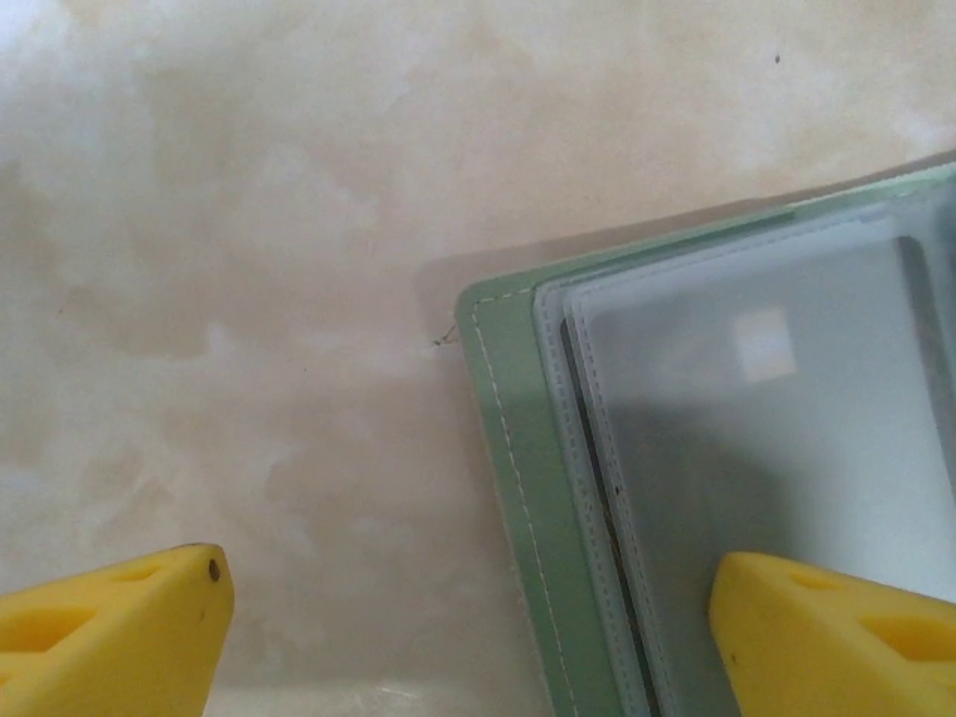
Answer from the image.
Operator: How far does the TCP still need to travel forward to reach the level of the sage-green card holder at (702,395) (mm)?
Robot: 16 mm
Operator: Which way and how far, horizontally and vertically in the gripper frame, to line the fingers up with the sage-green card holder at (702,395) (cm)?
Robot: right by 3.8 cm; up by 2.5 cm
